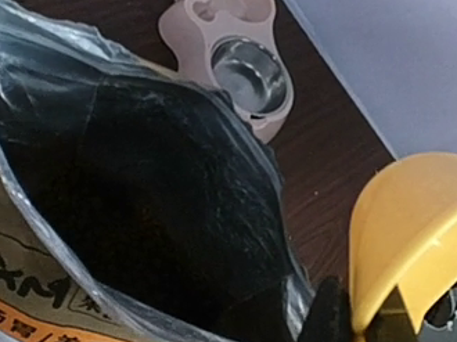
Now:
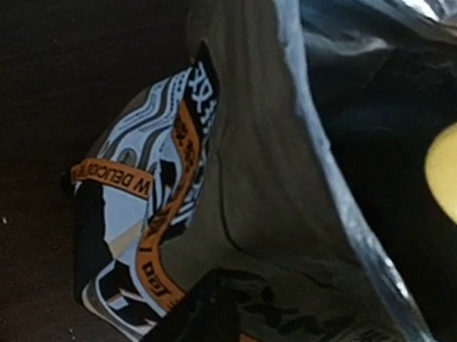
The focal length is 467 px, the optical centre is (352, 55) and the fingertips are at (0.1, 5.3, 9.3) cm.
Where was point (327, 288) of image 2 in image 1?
[33, 251]
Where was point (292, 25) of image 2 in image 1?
out of view
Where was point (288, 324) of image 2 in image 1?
[21, 287]
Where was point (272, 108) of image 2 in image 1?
out of view
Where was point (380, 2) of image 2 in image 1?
[69, 50]
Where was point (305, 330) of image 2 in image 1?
[35, 292]
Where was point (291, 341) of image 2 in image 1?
[32, 304]
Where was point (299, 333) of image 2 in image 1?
[32, 295]
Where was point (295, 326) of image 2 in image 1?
[26, 288]
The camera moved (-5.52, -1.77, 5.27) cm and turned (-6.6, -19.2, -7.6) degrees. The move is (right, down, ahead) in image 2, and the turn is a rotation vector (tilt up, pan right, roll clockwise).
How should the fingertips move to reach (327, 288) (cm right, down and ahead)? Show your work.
In image 1: (33, 251)
Lens distortion: too large to triangulate
Depth by eye ≈ 8.7 cm
Right of the camera ≈ -0.5 cm
Down from the camera ≈ 4.7 cm
From the fingertips = (right, down, depth) - fingertips = (-0.5, 4.7, 8.7) - (0.1, 5.3, 9.3) = (-0.6, -0.6, -0.6) cm
If I closed now, would that point be between the fingertips? yes
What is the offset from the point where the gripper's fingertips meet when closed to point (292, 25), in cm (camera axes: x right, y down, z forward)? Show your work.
In image 1: out of view, so can't triangulate
Depth by eye ≈ 8.3 cm
Right of the camera = (x - centre x) · depth / focal length = (292 - 352) · 8.3 / 467 = -1.1 cm
Down from the camera = (y - centre y) · depth / focal length = (25 - 55) · 8.3 / 467 = -0.5 cm
From the fingertips = (right, down, depth) - fingertips = (-1.1, -0.5, 8.3) - (0.1, 5.3, 9.3) = (-1.2, -5.8, -1.0) cm
If I closed now, would that point be between the fingertips? no
